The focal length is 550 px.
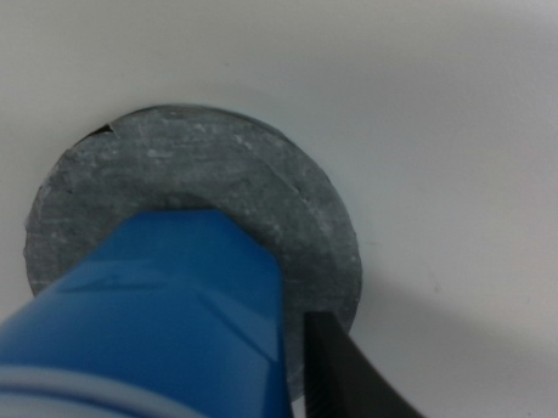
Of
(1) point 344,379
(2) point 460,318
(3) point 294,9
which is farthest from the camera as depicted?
(2) point 460,318

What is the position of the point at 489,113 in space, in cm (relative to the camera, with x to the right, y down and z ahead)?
(4.7, -2.1, 12.6)

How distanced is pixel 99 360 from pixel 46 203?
0.182 feet

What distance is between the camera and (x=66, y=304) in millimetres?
109

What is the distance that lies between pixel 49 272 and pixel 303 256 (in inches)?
2.54

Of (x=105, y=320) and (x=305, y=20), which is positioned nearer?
(x=105, y=320)

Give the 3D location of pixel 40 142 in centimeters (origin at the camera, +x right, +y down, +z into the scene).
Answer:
(-5.8, -1.6, 13.1)

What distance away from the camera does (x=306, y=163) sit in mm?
128

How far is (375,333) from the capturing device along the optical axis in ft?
0.471

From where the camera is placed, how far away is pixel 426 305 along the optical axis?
14.1 cm

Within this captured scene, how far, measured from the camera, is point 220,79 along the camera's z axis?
0.412ft

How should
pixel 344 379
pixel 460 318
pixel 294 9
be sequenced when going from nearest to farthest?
pixel 344 379 → pixel 294 9 → pixel 460 318

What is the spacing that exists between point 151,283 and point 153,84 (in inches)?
1.86

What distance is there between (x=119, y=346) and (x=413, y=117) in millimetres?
80

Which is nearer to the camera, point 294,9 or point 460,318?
point 294,9

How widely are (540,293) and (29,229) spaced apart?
0.128 meters

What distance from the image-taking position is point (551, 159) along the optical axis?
128mm

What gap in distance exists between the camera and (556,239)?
0.439 ft

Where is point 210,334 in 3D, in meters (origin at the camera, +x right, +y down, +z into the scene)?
(-0.012, 0.023, 0.100)

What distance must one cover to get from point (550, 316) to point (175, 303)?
0.095 meters

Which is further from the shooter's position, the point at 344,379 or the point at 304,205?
the point at 304,205

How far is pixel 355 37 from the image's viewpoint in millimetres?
122

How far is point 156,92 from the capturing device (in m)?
0.127
